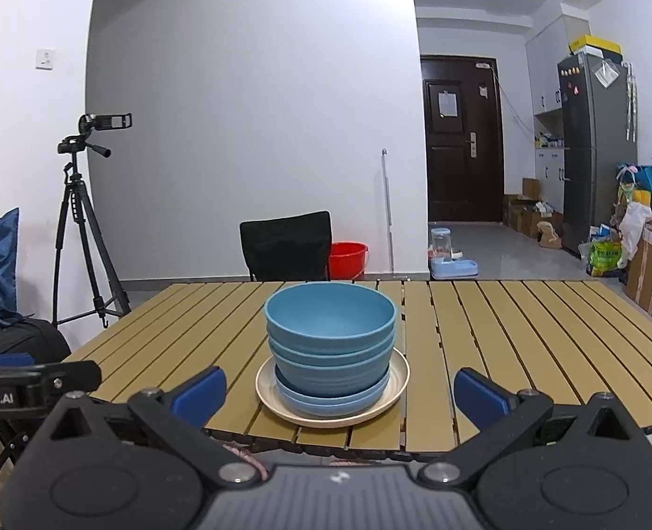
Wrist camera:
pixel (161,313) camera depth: 0.75 m.
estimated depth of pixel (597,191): 2.11 m.
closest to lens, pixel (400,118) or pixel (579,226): Pixel (400,118).
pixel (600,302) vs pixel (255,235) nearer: Pixel (600,302).
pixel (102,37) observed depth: 2.04 m.
